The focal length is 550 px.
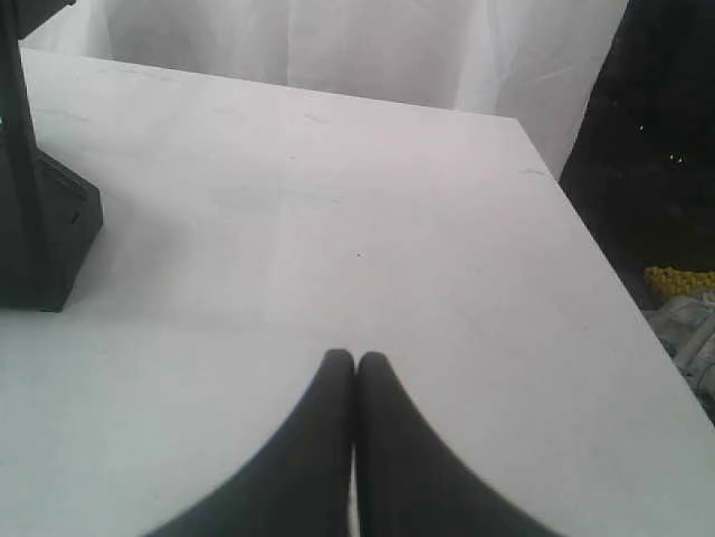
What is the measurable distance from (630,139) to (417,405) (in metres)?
2.029

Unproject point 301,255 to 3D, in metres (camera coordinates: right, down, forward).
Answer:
(-0.042, 0.008, 0.418)

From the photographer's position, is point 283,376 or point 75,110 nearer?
point 283,376

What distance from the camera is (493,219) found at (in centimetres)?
49.8

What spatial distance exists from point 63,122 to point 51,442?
0.377 metres

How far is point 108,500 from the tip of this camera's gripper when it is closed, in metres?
0.189

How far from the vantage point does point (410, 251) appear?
1.450ft

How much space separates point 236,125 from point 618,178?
1.985 metres

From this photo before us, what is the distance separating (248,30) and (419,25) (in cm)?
23.0

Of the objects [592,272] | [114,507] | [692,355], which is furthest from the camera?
[692,355]

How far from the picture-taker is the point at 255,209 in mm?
461

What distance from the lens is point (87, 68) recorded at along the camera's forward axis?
66.7 centimetres

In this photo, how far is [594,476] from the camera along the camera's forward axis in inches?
11.53

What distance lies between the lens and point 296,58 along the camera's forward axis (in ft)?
2.515

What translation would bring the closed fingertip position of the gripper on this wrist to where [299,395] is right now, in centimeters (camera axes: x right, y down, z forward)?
(-3.1, 5.3, 19.1)

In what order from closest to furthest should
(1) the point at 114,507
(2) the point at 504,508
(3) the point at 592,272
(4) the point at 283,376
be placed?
1. (2) the point at 504,508
2. (1) the point at 114,507
3. (4) the point at 283,376
4. (3) the point at 592,272

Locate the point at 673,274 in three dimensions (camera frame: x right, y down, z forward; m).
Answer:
(0.954, 0.090, 1.673)

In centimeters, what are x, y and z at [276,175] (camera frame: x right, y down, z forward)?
(-7.4, -6.5, 51.6)

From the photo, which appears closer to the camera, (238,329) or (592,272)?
(238,329)

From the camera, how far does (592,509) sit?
277mm

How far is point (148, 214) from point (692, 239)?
6.416 ft

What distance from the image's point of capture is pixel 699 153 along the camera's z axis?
6.694 ft

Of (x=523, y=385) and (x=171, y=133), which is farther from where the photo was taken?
(x=171, y=133)

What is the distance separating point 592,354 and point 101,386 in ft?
0.995

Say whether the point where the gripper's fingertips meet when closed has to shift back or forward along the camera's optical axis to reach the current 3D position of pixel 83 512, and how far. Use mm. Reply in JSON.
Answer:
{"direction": "forward", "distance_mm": 124}

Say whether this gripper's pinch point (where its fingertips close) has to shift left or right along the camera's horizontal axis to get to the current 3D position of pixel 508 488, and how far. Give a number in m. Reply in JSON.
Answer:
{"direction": "right", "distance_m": 0.078}

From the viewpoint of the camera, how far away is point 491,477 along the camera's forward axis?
0.284 metres
